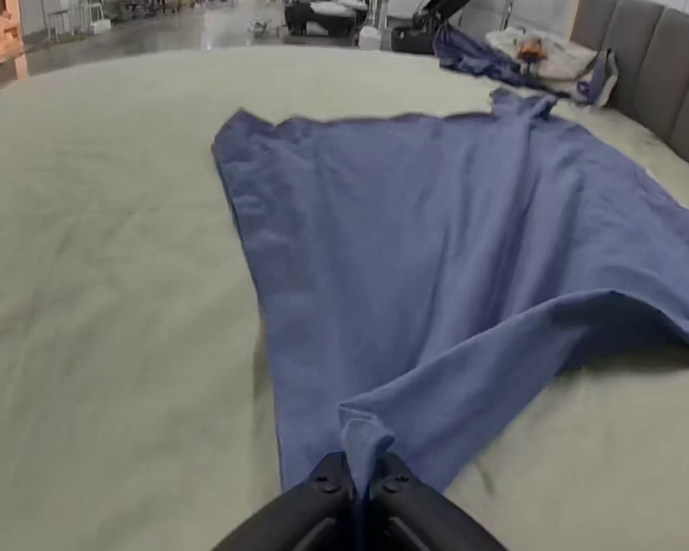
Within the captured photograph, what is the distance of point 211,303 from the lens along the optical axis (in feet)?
0.756

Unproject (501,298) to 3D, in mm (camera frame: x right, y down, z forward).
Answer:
(106, 15, 252)

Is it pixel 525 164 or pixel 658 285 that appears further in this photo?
pixel 525 164

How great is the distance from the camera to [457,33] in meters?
0.915

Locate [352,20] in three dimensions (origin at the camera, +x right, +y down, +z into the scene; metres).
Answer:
(0.051, -2.566, 3.416)

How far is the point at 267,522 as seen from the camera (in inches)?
2.82

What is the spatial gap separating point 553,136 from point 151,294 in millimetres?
583

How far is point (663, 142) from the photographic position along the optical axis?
0.705 m

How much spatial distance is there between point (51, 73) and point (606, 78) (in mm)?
1447

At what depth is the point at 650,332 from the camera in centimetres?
22.9

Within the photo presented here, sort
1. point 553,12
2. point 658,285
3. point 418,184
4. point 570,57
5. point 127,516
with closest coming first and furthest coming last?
point 127,516
point 658,285
point 418,184
point 570,57
point 553,12

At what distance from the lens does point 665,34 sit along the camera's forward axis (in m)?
0.614

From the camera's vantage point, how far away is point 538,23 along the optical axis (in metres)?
2.412

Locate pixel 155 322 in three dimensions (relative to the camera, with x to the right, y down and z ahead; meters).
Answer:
(-0.113, 0.027, 0.215)

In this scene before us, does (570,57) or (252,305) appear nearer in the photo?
(252,305)

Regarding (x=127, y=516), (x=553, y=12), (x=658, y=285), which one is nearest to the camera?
(x=127, y=516)

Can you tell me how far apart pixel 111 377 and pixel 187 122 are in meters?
0.369

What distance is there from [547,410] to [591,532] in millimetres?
74

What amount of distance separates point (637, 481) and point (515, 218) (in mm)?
234

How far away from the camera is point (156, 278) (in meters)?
0.242

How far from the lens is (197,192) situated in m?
0.323

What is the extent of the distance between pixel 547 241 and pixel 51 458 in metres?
0.371

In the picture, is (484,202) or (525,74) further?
(525,74)
